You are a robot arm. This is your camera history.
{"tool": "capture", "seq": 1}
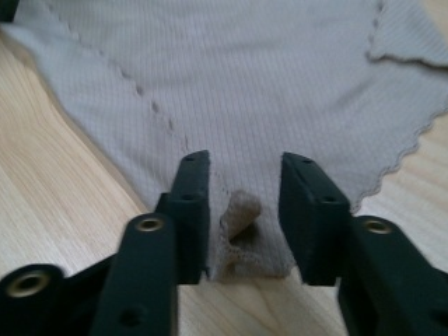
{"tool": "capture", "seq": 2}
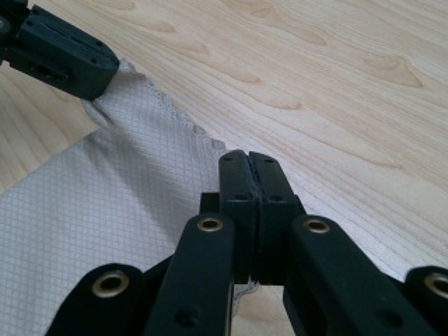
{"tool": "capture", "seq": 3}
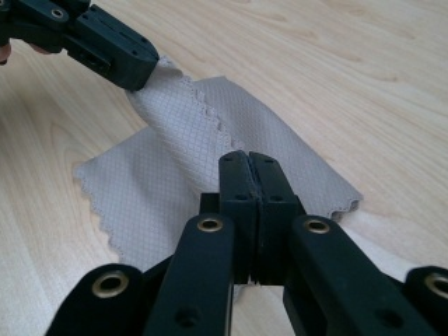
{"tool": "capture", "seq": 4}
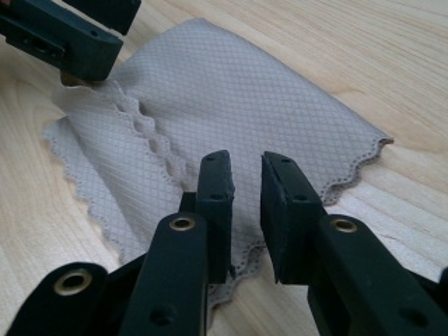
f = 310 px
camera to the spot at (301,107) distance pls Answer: 141 mm
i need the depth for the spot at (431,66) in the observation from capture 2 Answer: 197 mm
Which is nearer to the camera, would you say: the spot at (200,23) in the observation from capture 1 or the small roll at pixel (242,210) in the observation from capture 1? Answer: the small roll at pixel (242,210) in the observation from capture 1
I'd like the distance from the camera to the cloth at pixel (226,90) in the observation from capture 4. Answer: 157 mm
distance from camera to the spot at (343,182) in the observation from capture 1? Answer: 133 mm
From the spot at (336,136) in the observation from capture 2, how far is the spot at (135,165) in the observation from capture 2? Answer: 114 mm
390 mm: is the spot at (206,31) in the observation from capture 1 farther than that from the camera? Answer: no
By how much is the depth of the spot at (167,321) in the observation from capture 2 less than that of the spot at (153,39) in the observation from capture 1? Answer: 136 mm
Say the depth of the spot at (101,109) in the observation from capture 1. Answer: 161 mm
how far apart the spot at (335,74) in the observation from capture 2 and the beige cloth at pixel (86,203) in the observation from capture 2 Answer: 171 mm
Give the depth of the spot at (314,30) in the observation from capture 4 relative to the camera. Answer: 183 mm
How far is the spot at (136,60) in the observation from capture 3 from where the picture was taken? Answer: 148 mm
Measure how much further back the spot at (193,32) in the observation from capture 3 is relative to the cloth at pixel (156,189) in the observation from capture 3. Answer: 96 mm
